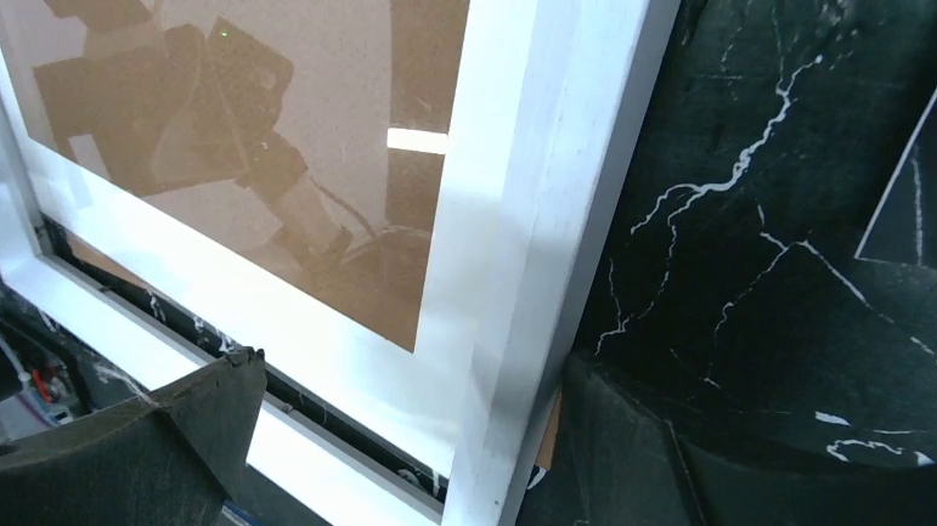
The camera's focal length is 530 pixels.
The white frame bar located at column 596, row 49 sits 9.0 centimeters from the gripper's fingertips.
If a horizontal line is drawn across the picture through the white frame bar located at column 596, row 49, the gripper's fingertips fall below it.
